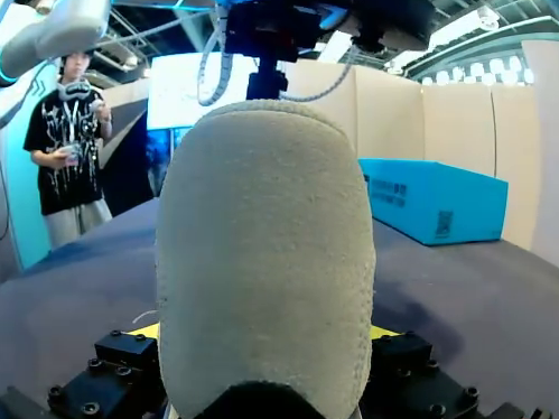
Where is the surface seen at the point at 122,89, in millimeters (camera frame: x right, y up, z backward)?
(-1648, 1370, -1901)

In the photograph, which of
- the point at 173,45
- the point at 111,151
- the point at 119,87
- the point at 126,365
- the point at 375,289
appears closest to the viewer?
the point at 126,365

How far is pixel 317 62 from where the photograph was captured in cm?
181.8

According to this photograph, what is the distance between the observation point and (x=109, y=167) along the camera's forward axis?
140.9 centimetres

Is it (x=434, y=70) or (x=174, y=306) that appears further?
(x=434, y=70)

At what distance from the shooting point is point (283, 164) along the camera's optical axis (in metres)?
0.064

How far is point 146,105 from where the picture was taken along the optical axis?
1704mm

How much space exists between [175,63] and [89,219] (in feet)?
4.411

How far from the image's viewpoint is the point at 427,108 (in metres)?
1.898

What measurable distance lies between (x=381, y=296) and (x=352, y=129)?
6.525ft

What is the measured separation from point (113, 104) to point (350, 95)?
2.403m

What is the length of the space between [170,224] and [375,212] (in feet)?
1.719

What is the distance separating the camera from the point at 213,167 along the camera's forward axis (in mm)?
63

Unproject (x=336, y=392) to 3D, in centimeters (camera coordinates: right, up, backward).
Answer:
(1.8, -5.2, -5.2)

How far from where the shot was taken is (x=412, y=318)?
0.537 ft

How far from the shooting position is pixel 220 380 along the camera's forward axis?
49 mm

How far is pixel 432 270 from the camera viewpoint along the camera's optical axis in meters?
0.254

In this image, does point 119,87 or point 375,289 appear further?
point 119,87

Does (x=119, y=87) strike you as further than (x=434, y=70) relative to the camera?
No

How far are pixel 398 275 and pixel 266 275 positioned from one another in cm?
24.5

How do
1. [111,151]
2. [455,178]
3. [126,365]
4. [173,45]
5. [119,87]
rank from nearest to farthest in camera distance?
[126,365], [455,178], [111,151], [119,87], [173,45]

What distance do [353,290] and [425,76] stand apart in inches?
225.79

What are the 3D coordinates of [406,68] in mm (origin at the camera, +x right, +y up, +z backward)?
(2906, 3279, -4132)
